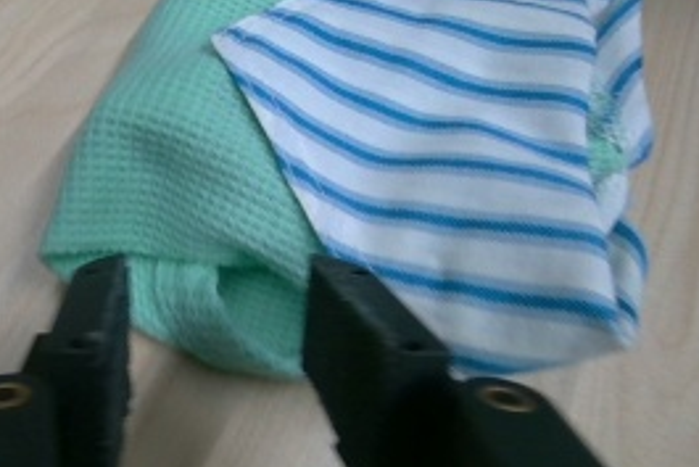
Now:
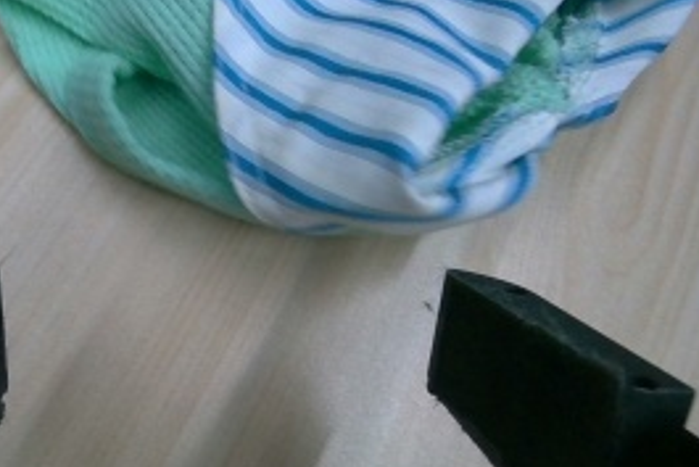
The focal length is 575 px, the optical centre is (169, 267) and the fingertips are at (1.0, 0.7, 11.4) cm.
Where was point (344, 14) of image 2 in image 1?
[412, 155]
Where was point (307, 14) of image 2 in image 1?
[379, 166]
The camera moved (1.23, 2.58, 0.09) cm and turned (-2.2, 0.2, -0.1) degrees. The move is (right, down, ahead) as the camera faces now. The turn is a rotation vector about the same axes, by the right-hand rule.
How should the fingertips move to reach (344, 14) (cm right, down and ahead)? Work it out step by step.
In image 1: (412, 155)
Lens distortion: small
Corrected for the turn = (412, 155) rotated by (2.2, -0.2, 0.1) degrees = (412, 133)
Disparity in y = 133 − 14 = 119 px
Pixels from centre = 133 − 267 = -134 px
Depth = (focal length × move down − pixels from centre × move ahead) ÷ disparity = (575 × 2.58 − (-134) × 0.09) ÷ 119 = (1483.5 − (-12.06)) ÷ 119 = 1495.56 ÷ 119 = 12.6 cm
Right of the camera = (x − centre x) × depth ÷ focal length = (344 − 169) × 12.6 ÷ 575 = 3.8 cm
Down from the camera = (y − centre y) × depth ÷ focal length = (14 − 267) × 12.6 ÷ 575 = -5.5 cm
From the fingertips = (right, down, depth) − fingertips = (3.8, -5.5, 12.6) − (1.0, 0.7, 11.4) = (2.8, -6.2, 1.2) cm
Would the fingertips close on that exact spot? no
